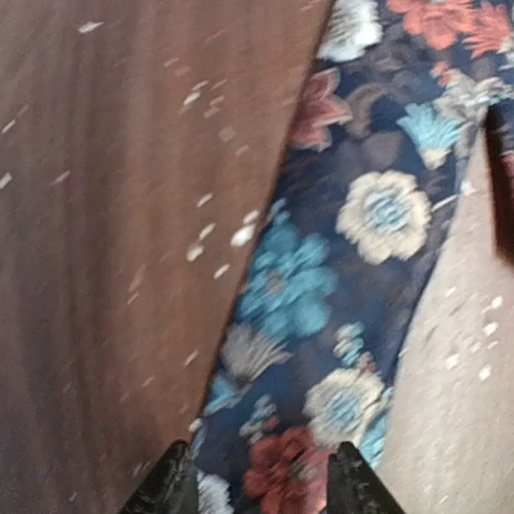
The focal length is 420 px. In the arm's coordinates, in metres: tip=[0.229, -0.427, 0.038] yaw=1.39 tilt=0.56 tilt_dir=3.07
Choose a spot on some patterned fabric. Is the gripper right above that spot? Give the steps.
Patterned fabric: at (450, 30)
Going straight down, the gripper lands at: (266, 437)
Gap right in the picture ≈ 0.062 m
Gap up in the picture ≈ 0.127 m
Picture right, in the arm's axes = (cos(yaw), sin(yaw)) = (cos(1.39), sin(1.39)) = (0.180, 0.984)
Picture up, in the arm's axes = (-sin(yaw), cos(yaw)) = (-0.984, 0.180)
Move = gap right × picture right + gap up × picture up = 0.062 × (0.180, 0.984) + 0.127 × (-0.984, 0.180) = (-0.114, 0.084) m
Target = tip + move = (0.229, -0.427) + (-0.114, 0.084) = (0.115, -0.343) m
Distance to move = √((-0.114)² + 0.084²) = 0.142 m
Lined up (within 0.02 m)? 0.142 ≥ 0.02, so no
